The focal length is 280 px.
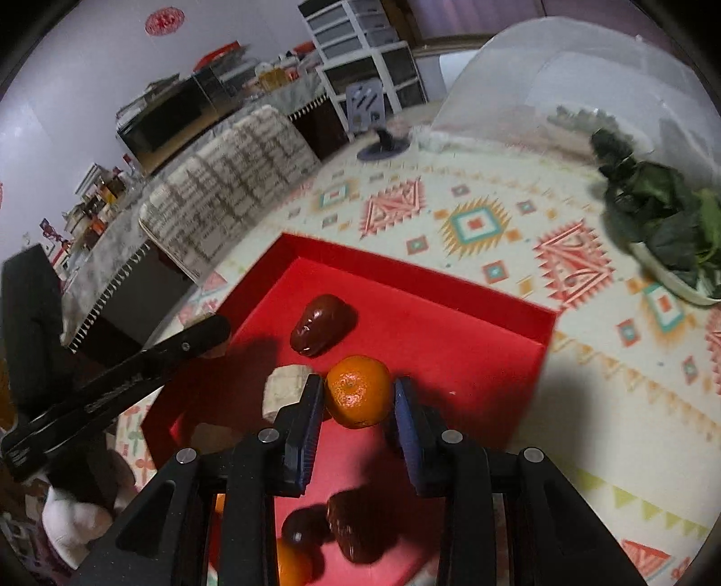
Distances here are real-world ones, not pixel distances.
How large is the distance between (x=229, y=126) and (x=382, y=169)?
3.309 ft

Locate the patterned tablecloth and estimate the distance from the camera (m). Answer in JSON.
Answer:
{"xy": [477, 221], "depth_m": 0.218}

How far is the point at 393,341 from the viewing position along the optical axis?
18.0cm

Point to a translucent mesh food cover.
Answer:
(563, 81)

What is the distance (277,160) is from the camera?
539 mm

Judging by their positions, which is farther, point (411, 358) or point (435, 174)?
point (435, 174)

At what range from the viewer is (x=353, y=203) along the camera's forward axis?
299mm

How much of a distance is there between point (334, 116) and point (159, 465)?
1.613m

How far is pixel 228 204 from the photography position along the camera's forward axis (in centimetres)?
50.0

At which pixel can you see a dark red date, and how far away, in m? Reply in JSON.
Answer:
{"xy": [322, 325], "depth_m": 0.182}

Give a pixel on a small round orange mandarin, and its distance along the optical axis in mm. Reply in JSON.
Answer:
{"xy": [358, 391], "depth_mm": 114}

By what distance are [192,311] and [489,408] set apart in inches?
13.01

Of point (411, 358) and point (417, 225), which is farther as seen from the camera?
point (417, 225)

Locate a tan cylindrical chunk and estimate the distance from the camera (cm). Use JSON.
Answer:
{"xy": [286, 391], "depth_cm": 15.1}

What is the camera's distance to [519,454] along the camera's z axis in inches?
2.66

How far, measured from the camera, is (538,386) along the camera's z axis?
0.431 feet

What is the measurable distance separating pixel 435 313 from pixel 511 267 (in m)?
0.070

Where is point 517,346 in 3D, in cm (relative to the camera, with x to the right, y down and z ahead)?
(9.8, 2.2, 14.6)

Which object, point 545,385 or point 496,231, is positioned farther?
point 496,231

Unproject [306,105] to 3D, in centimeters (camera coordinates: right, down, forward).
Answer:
(-25.0, -103.9, 110.0)

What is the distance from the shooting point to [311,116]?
115.7 cm

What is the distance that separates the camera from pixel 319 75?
1038mm
